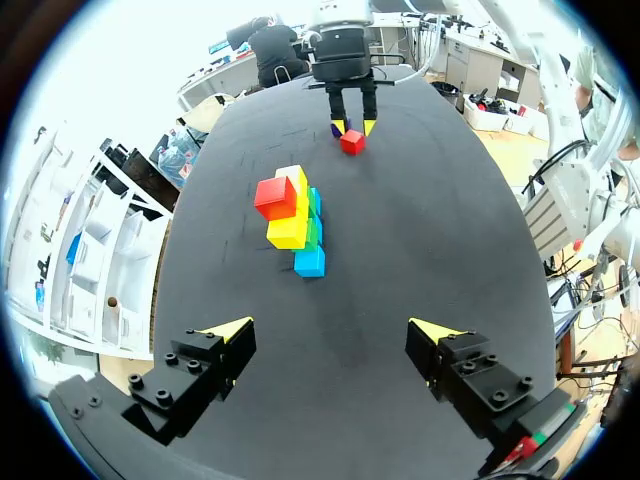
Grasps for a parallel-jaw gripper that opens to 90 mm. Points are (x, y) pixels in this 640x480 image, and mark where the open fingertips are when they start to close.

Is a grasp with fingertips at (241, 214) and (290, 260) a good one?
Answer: No

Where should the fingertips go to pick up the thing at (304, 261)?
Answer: [[249, 220], [322, 203]]

